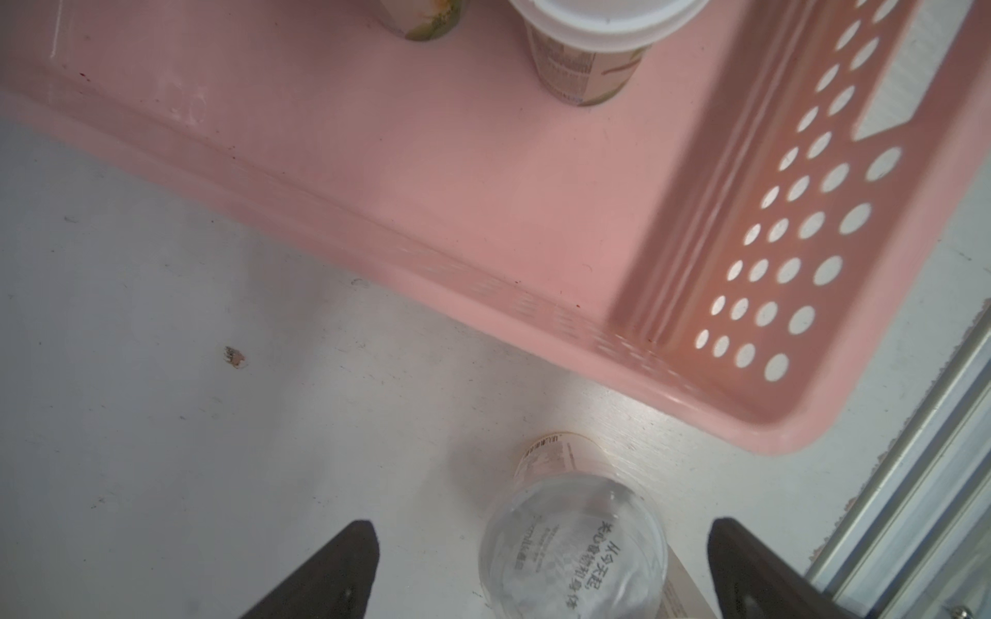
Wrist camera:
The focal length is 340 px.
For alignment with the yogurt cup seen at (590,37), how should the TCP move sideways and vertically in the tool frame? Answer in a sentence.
Pointing the fingers straight at the yogurt cup seen at (590,37) calls for a shift of 0.8 in to the right and 4.4 in up.

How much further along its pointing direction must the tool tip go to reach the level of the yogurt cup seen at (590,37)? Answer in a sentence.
Projected onto the approach axis, the distance from the fingertips to the yogurt cup seen at (590,37) comes to 2.3 in.

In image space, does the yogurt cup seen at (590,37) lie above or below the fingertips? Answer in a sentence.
The yogurt cup seen at (590,37) appears above the fingertips in the photo.

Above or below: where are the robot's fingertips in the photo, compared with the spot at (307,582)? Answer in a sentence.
The robot's fingertips appear above the spot at (307,582) in the photo.

